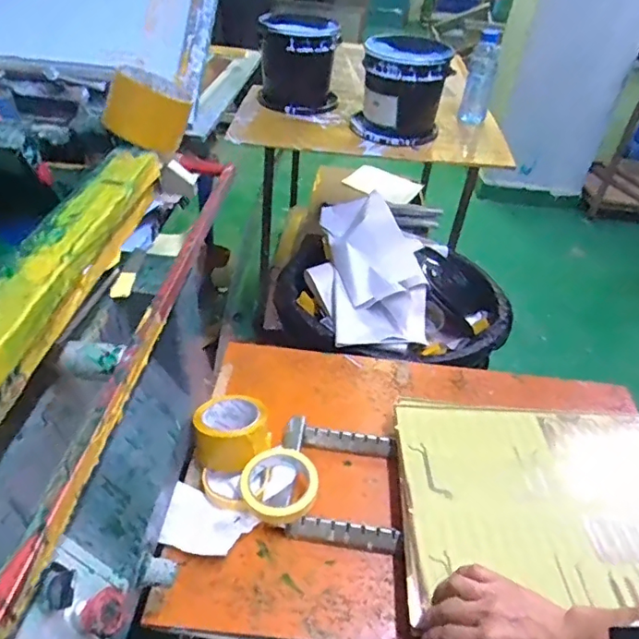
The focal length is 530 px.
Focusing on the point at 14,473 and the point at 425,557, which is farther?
the point at 425,557

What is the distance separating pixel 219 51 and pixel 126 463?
5.376 feet

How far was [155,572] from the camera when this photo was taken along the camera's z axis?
559 millimetres

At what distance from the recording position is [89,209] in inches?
17.27

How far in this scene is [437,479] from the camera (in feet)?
2.31

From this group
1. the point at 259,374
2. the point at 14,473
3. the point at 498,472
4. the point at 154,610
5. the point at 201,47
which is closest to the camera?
the point at 14,473

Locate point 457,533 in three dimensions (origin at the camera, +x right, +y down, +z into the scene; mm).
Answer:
(169, 262, 651)

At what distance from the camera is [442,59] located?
1.18m

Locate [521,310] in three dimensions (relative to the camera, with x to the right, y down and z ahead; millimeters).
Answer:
(890, -39, 2344)

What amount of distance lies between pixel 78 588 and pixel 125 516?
87mm

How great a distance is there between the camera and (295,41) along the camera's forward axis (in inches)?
50.12

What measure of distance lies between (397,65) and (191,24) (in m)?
0.46

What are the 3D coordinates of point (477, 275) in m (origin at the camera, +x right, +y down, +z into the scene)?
(0.386, -0.107, 1.296)

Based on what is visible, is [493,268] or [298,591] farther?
[493,268]

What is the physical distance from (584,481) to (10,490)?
0.69m

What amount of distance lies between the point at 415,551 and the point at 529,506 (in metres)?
0.18

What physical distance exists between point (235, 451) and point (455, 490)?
0.985ft

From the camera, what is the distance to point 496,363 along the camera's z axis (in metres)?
2.40

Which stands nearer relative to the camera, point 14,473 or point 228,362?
point 14,473

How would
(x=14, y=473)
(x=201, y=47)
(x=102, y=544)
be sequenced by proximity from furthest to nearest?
(x=201, y=47), (x=102, y=544), (x=14, y=473)

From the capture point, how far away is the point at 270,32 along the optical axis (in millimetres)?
1321

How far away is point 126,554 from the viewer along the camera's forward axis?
21.14 inches

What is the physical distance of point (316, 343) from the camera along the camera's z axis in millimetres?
1108
